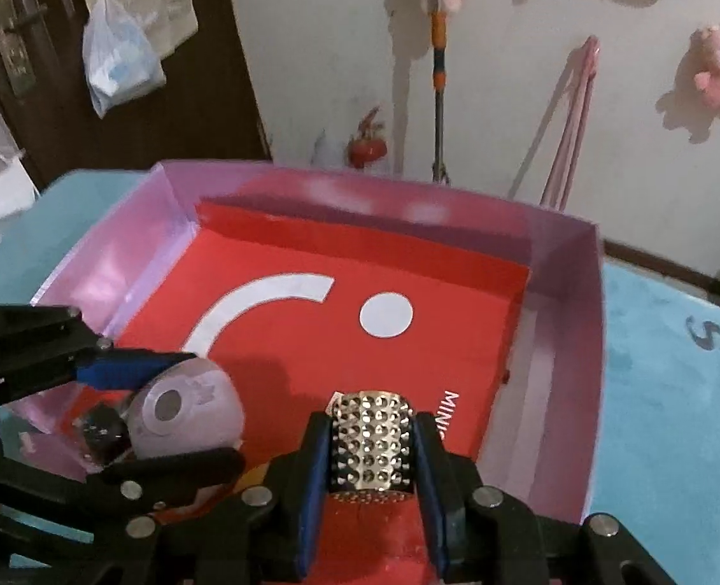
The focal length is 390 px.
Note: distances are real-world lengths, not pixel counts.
the point at 510,133–the point at 266,533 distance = 119.3 cm.
the point at 564,361 z-depth = 18.2 cm.
Euclidean the point at 191,295–the point at 564,361 = 25.0 cm.
camera range to the point at 401,200 = 22.5 cm.
depth of the point at 244,126 = 127.6 cm.
the point at 191,295 z distance from camera = 27.0 cm.
less depth (the point at 510,133 vs the point at 218,495) = The point at 218,495.
